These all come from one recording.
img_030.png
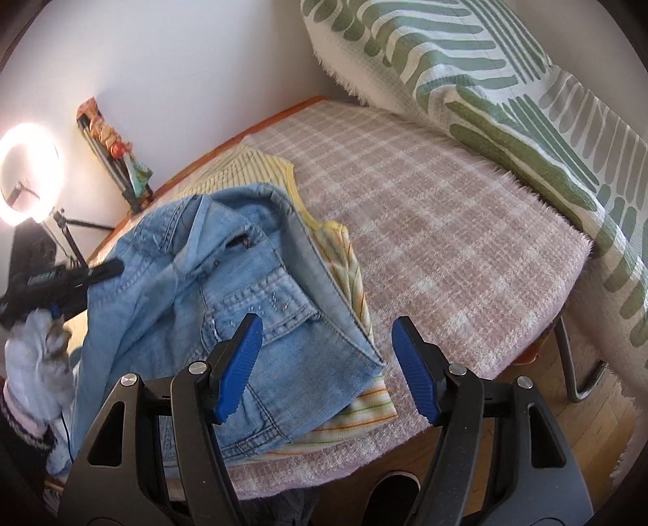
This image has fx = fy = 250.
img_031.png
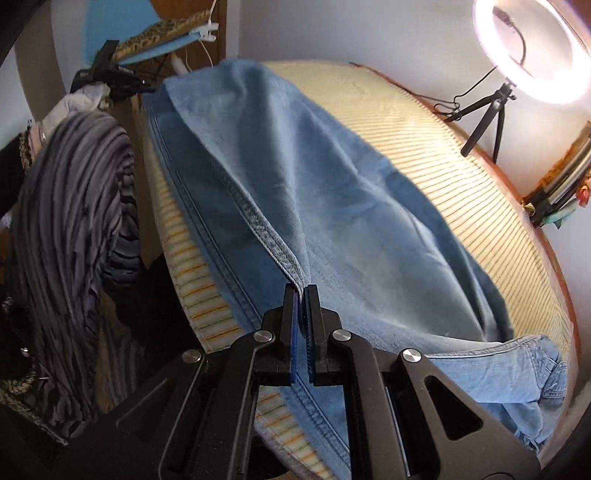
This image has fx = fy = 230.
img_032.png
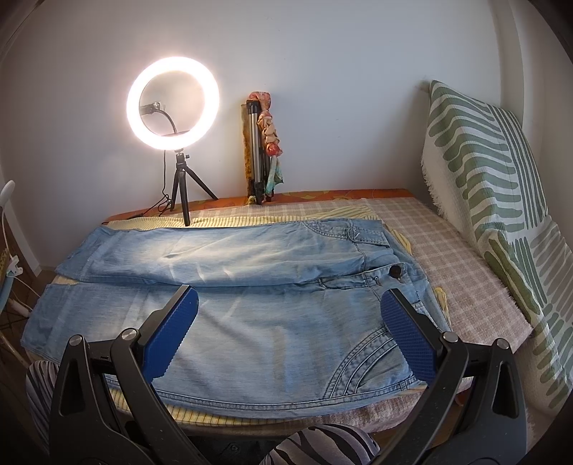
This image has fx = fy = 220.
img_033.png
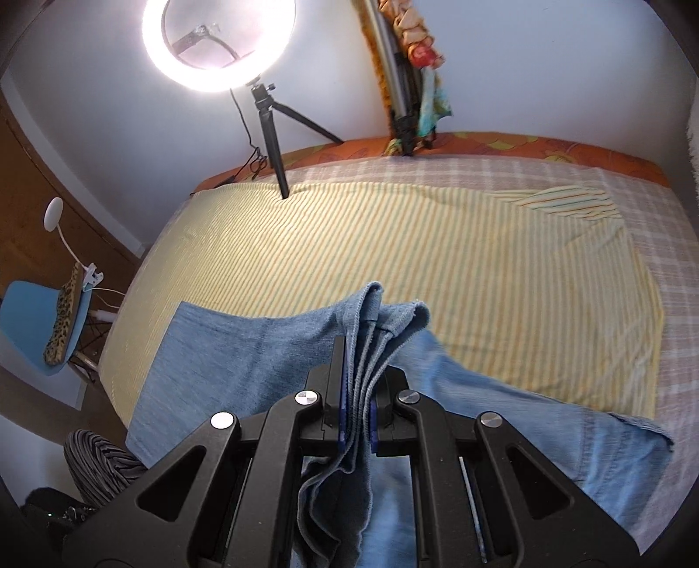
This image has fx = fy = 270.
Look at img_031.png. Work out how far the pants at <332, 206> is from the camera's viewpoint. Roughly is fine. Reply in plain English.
The image puts the pants at <332, 206> at a depth of 20 centimetres.
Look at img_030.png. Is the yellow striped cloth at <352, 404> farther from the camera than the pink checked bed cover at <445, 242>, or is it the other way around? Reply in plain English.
As for the yellow striped cloth at <352, 404> and the pink checked bed cover at <445, 242>, the farther away is the pink checked bed cover.
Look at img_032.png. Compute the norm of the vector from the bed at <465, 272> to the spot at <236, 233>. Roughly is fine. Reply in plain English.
The actual distance between the bed at <465, 272> and the spot at <236, 233> is close to 57 centimetres.
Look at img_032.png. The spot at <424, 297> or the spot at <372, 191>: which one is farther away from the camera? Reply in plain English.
Seen from the camera, of the spot at <424, 297> and the spot at <372, 191> the further one is the spot at <372, 191>.
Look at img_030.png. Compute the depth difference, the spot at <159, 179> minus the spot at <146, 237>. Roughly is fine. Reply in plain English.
The depth of the spot at <159, 179> minus the depth of the spot at <146, 237> comes out to 31 centimetres.
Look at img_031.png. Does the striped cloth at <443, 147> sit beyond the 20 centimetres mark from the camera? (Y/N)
Y
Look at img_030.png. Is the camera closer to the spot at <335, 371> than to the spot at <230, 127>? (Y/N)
Y
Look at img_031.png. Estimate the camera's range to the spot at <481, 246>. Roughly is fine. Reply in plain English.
The distance between the camera and the spot at <481, 246> comes out to 23 centimetres.
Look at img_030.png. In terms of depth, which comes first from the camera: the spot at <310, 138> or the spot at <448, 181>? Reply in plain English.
Of the spot at <448, 181> and the spot at <310, 138>, the one nearer the lens is the spot at <448, 181>.
